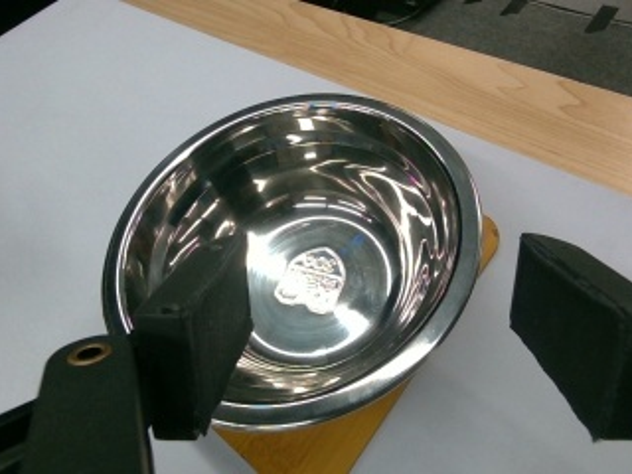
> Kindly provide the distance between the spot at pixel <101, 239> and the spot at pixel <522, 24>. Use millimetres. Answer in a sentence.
The spot at pixel <522, 24> lies at a distance from the spot at pixel <101, 239> of about 1525 mm.
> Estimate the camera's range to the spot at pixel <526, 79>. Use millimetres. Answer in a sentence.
From the viewpoint of this photo, the spot at pixel <526, 79> is 264 mm away.
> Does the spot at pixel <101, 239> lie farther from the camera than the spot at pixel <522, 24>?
no
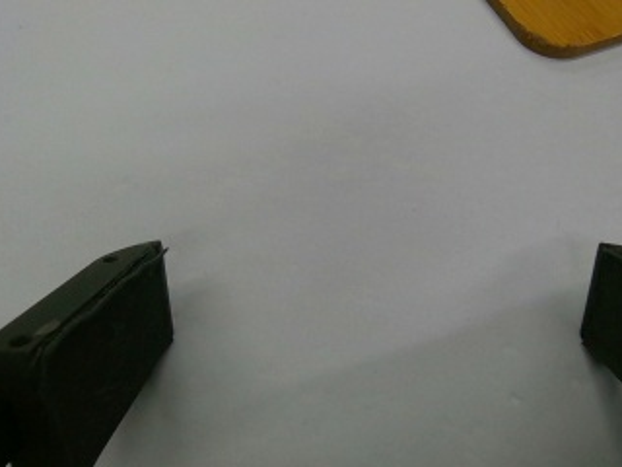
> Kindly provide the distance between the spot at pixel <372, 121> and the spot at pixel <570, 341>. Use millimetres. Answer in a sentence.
The spot at pixel <570, 341> lies at a distance from the spot at pixel <372, 121> of about 76 mm.
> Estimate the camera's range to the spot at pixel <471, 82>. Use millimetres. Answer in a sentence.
From the viewpoint of this photo, the spot at pixel <471, 82> is 125 mm away.
